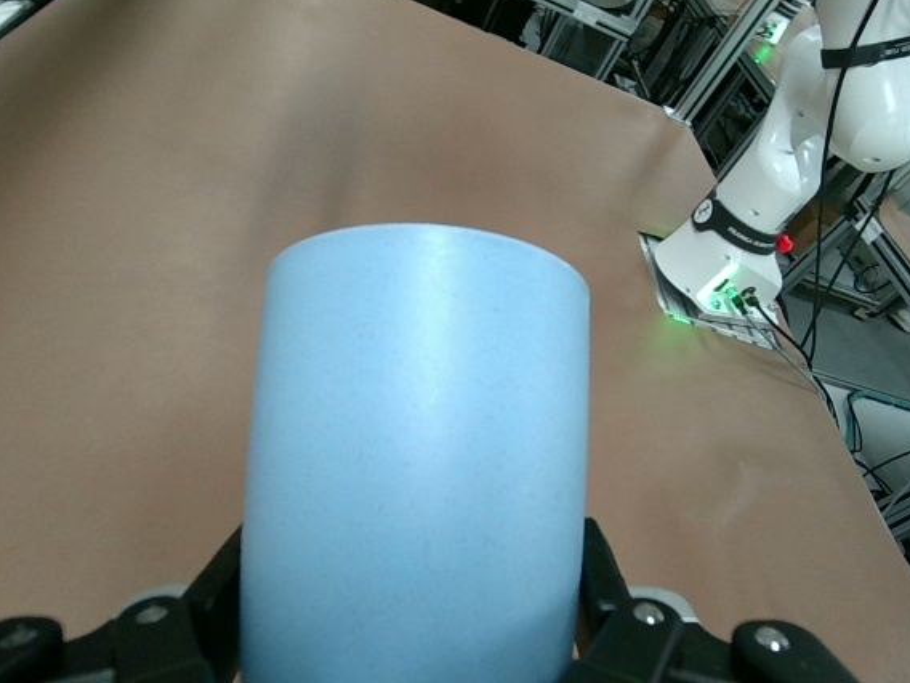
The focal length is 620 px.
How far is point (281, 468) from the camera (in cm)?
11.6
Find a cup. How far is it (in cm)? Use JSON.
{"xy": [417, 459], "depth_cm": 11.0}
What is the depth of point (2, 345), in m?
0.514
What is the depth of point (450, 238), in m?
0.119
